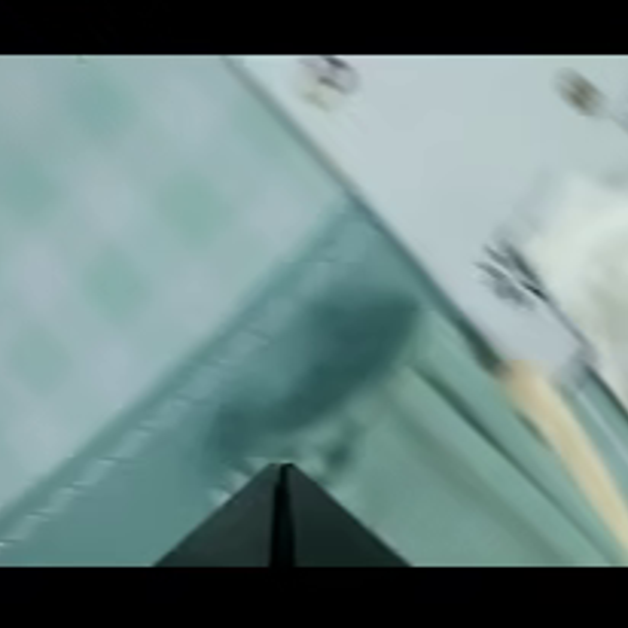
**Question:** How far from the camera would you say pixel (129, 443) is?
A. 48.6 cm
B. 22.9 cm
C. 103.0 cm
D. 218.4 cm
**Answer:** A

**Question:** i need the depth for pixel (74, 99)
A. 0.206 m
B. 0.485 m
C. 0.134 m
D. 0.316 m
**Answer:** B

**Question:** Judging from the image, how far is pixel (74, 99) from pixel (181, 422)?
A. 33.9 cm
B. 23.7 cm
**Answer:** B

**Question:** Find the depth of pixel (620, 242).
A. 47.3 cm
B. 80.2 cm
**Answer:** A

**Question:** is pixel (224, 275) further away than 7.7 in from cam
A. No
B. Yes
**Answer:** B

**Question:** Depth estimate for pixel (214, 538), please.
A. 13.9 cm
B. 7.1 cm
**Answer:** A

